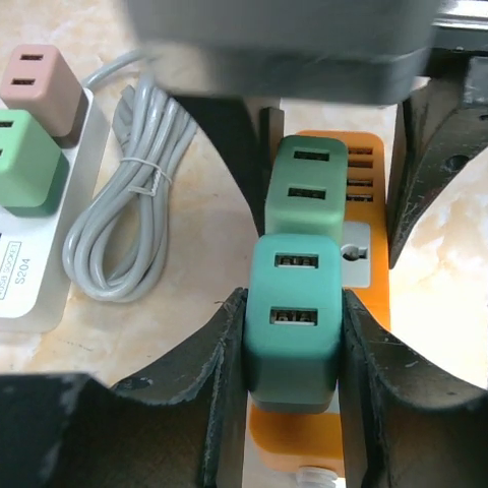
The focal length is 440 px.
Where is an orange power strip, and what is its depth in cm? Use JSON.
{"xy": [368, 219], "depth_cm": 19.1}
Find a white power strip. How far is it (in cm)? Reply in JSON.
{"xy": [9, 280], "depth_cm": 23.5}
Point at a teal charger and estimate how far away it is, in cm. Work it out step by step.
Position in the image: (294, 320)
Edges: (245, 320), (340, 326)
Size in pixels = √((340 - 245)² + (326 - 320)²) = 95 px
Real size ≈ 2.5 cm
Distance from the camera = focal length × real size / size in pixels = 440 × 2.5 / 95 = 11.6 cm
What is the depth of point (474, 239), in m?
0.292
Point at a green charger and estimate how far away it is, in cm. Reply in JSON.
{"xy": [310, 188], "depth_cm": 14.2}
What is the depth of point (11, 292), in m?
0.232
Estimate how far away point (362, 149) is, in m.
0.208
